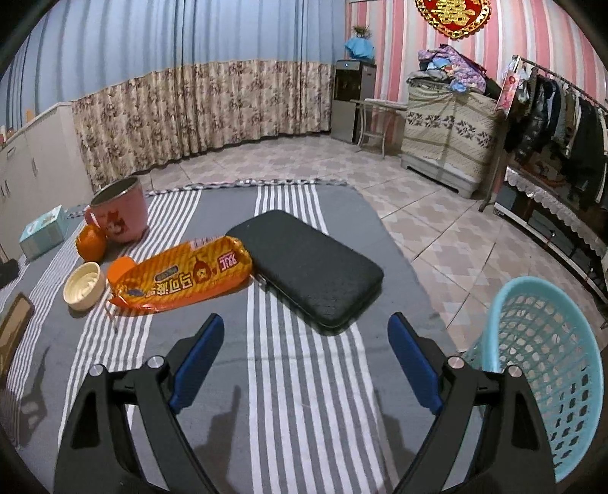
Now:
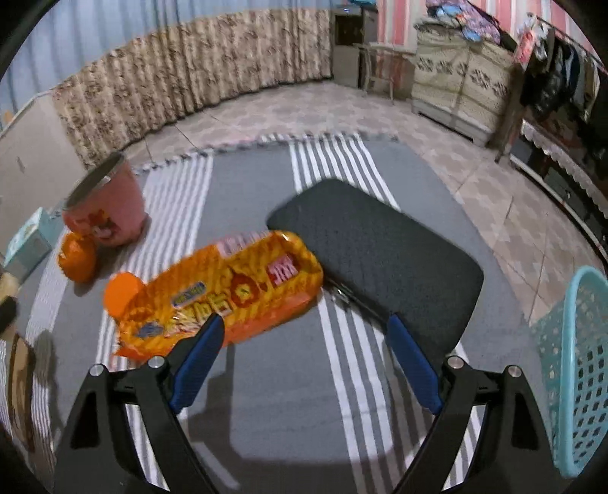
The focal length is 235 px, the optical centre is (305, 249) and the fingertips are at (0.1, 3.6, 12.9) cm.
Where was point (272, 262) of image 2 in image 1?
[222, 255]
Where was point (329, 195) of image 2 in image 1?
[271, 219]
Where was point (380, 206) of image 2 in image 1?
[310, 230]
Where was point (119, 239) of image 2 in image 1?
[126, 237]
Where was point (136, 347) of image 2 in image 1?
[123, 298]
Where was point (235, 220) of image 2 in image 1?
[207, 233]
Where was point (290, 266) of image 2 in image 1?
[232, 258]
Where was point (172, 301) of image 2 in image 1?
[155, 277]
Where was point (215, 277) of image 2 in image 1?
[185, 262]
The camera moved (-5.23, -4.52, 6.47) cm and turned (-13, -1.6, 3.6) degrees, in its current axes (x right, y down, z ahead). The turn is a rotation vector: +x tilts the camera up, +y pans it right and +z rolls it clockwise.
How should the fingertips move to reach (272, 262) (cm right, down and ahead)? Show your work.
Match in image 1: (222, 255)
Lens distortion: small
Corrected for the turn = (222, 255) rotated by (13, 1.6, -3.6) degrees = (227, 206)
Disparity in y = 206 - 262 = -56 px
Pixels from centre = 206 - 249 = -43 px
Depth = (focal length * move down - pixels from centre * move ahead) / disparity = (235 * (-4.52) - (-43) * 6.47) / (-56) = (-1062.2 - (-278.21)) / (-56) = -783.99 / (-56) = 14.0 cm
Right of the camera = (x - centre x) * depth / focal length = (272 - 305) * 14.0 / 235 = -2.0 cm
Down from the camera = (y - centre y) * depth / focal length = (262 - 249) * 14.0 / 235 = 0.8 cm
From the fingertips = (right, down, depth) - fingertips = (-2.0, 0.8, 14.0) - (0.1, 3.6, 12.9) = (-2.1, -2.8, 1.1) cm
Between the fingers? no
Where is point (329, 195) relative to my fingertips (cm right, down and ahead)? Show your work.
Match in image 1: (271, 219)
Lens distortion: small
Corrected for the turn = (271, 219) rotated by (13, 1.6, -3.6) degrees = (272, 165)
Disparity in x = 272 - 329 = -57 px
Pixels from centre = 272 - 305 = -33 px
Depth = (focal length * move right - pixels from centre * move ahead) / disparity = (235 * (-5.23) - (-33) * 6.47) / (-57) = (-1229.05 - (-213.51)) / (-57) = -1015.54 / (-57) = 17.8 cm
Right of the camera = (x - centre x) * depth / focal length = (329 - 305) * 17.8 / 235 = 1.8 cm
Down from the camera = (y - centre y) * depth / focal length = (195 - 249) * 17.8 / 235 = -4.1 cm
From the fingertips = (right, down, depth) - fingertips = (1.8, -4.1, 17.8) - (0.1, 3.6, 12.9) = (1.7, -7.7, 4.9) cm
Between the fingers? no
